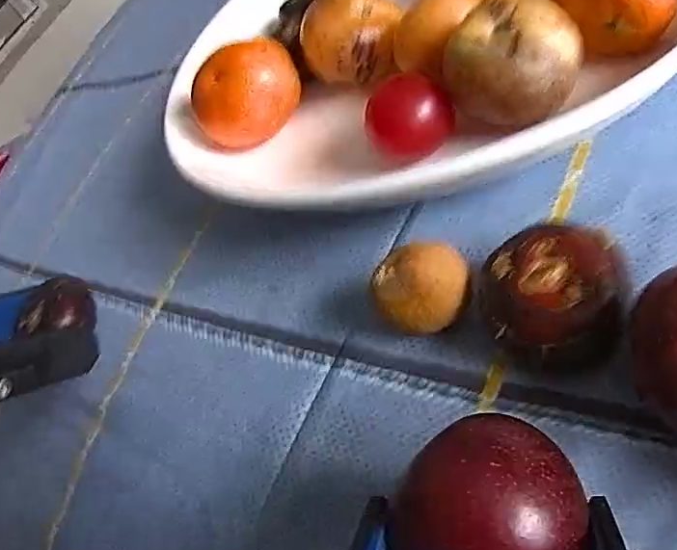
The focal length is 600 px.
Question: How far is the point at [126, 34] from me, looking through this camera? No need to be exact.
Answer: 20 in

Question: How much depth separates the point at [387, 223] from the point at [48, 127]? No need to be exact.
Answer: 10 in

Question: The point at [306, 289] is it farther from camera than the point at [130, 169]? (yes/no)
Answer: no

Question: Can you tell how far the point at [96, 299] is from the camera? No need to be exact.
Answer: 11 in

